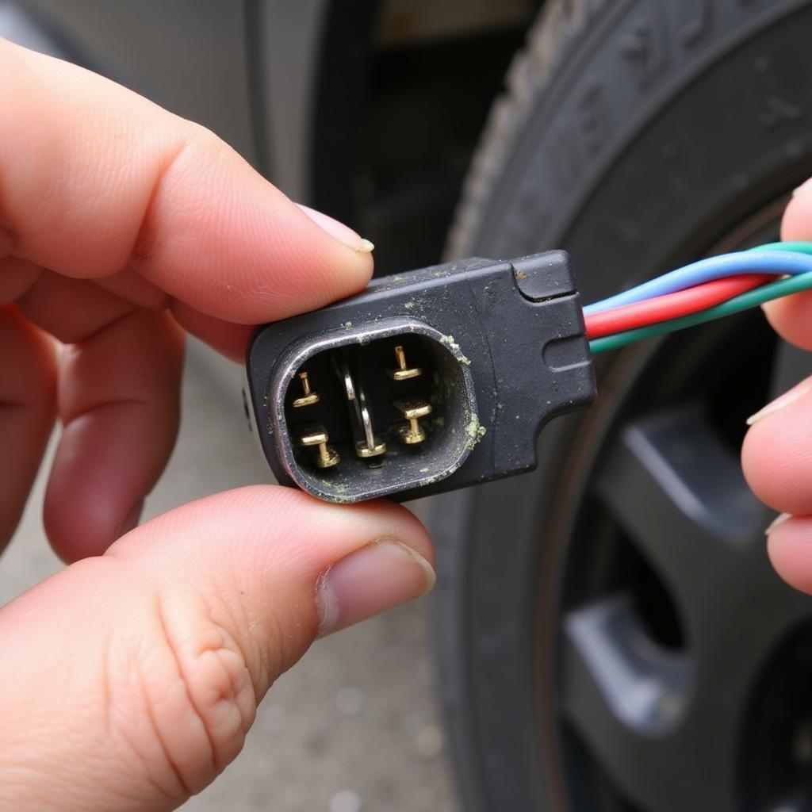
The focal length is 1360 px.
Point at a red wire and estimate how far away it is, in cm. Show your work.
Position in the image: (671, 304)
Opposite edges: (586, 329), (775, 277)
Size in pixels = sqrt((775 - 586)^2 + (329 - 277)^2) = 196 px
Physical size: about 2.6 cm
Depth = focal length * physical size / size in pixels = 1360 * 2.6 / 196 = 18.0 cm
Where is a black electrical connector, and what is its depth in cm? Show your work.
Position in the image: (421, 380)
Opposite edges: (256, 431), (582, 327)
Size in pixels = sqrt((582 - 256)^2 + (431 - 327)^2) = 342 px
Physical size: about 4.5 cm
Depth = focal length * physical size / size in pixels = 1360 * 4.5 / 342 = 17.9 cm
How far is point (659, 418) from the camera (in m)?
0.231
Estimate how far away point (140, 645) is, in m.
0.168
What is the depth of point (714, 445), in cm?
23.2
